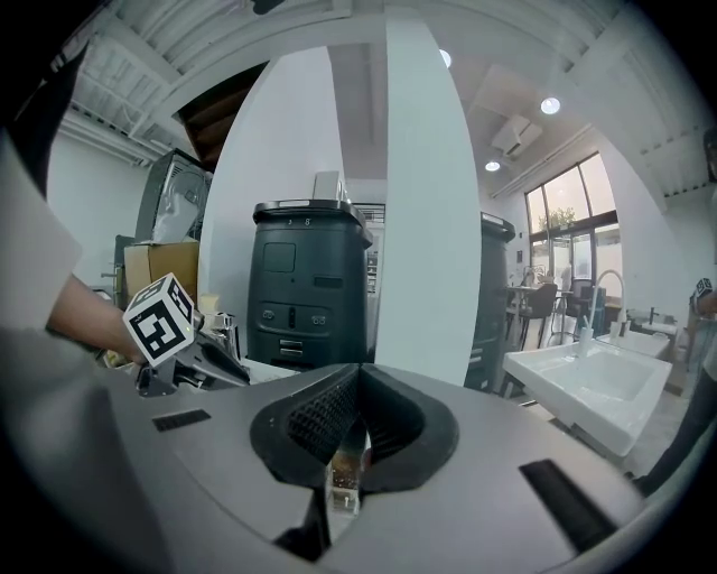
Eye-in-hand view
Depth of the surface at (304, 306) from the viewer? 67.4 cm
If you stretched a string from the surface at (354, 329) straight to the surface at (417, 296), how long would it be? 45.8 cm
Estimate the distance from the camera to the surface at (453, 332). 32.1 cm
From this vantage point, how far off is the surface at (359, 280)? 73.9 cm
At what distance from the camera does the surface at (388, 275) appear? 32.9 cm
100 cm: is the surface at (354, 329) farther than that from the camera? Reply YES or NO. NO
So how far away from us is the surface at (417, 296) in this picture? 32.5 cm
